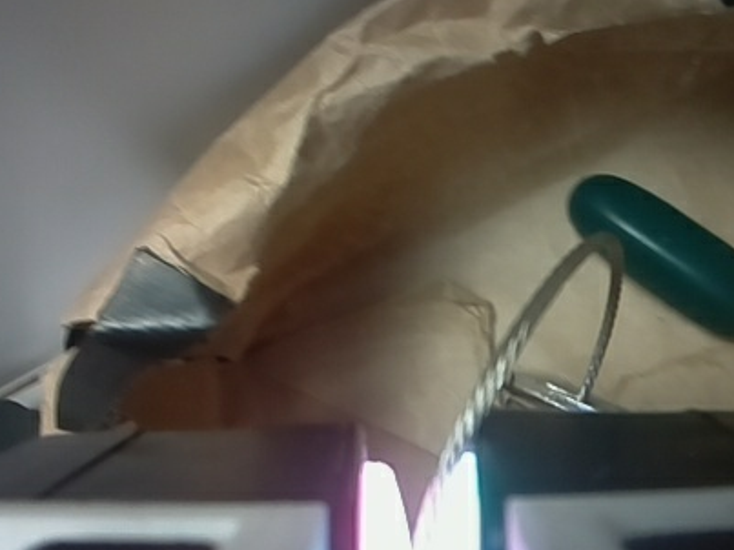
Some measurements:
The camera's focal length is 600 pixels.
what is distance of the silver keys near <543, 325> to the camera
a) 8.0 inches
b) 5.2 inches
a
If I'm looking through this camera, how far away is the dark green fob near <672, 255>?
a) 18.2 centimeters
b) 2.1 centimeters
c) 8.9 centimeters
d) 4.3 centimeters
a
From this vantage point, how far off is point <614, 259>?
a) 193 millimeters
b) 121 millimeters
a
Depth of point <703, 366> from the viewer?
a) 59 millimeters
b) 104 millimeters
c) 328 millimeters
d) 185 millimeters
d
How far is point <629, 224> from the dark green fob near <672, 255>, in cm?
1.7 centimeters
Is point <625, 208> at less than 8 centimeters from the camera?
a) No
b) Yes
a
